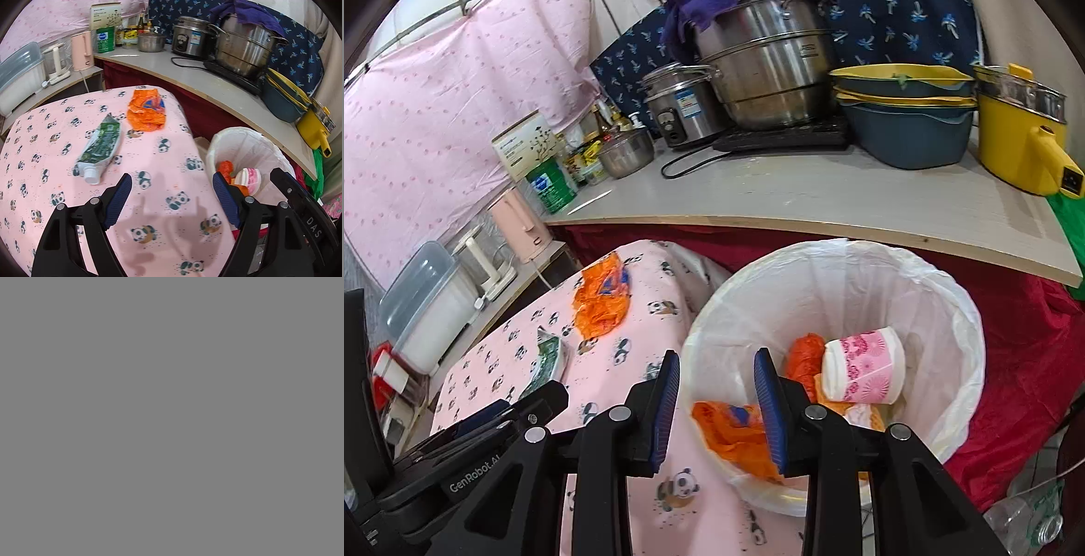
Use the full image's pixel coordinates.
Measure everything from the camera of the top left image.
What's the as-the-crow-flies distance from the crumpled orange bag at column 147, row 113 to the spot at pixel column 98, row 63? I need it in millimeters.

~737 mm

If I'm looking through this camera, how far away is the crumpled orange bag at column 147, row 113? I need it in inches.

~11.3 in

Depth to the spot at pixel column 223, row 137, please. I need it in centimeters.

~29.4 cm

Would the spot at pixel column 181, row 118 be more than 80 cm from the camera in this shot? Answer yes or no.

no

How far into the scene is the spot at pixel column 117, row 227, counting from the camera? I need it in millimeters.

~149 mm

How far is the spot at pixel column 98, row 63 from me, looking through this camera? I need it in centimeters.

~67.7 cm

